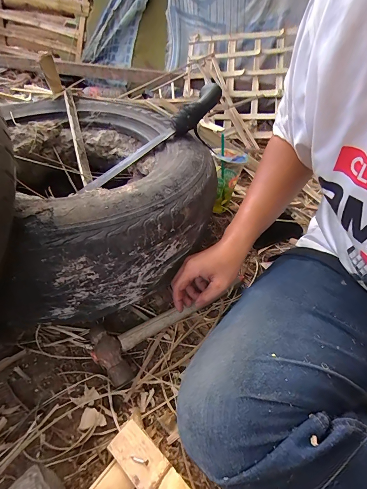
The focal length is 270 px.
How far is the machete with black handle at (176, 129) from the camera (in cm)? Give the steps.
Endpoints: (82, 193), (214, 82)
True size: about 35.4 cm
Size in pixels = sqrt((214 - 82)^2 + (193 - 82)^2) = 172 px
Depth = focal length * true size / size in pixels = 270 * 35.4 / 172 = 55.6 cm
